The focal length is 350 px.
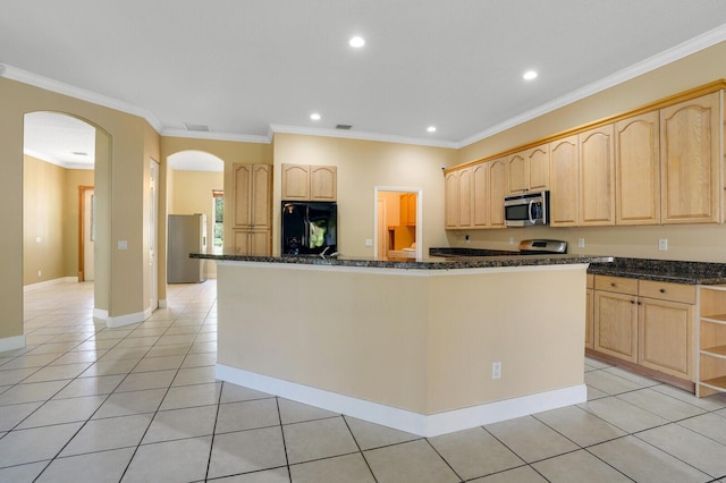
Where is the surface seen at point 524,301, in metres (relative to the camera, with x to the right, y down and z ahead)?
(1.09, 0.40, 2.34)

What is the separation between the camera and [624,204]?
3.35 m

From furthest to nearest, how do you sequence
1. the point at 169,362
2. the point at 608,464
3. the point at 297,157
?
the point at 297,157 → the point at 169,362 → the point at 608,464

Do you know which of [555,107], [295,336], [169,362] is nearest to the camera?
[295,336]

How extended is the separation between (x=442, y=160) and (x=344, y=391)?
15.7 feet

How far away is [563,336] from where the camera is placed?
2471 mm

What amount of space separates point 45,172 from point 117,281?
205 inches

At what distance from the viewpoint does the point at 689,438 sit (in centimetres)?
207

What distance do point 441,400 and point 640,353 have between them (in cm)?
206

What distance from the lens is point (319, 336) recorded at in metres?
2.43

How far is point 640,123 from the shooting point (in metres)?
3.21

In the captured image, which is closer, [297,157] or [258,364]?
[258,364]

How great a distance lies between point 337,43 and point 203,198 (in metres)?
7.30

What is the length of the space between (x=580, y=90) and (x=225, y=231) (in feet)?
17.4

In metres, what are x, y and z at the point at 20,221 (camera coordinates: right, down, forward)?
(-3.62, -0.21, 3.69)

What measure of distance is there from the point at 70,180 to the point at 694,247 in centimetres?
1129

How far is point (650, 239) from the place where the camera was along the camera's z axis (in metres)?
3.36

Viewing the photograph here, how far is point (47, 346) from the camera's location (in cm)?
371

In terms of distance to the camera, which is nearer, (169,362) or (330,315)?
(330,315)

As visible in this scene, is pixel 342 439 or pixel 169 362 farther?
pixel 169 362

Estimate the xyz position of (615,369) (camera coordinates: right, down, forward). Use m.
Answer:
(2.29, 1.16, 3.15)

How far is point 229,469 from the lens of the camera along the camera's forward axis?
1.77m

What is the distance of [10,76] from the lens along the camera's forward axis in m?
3.55
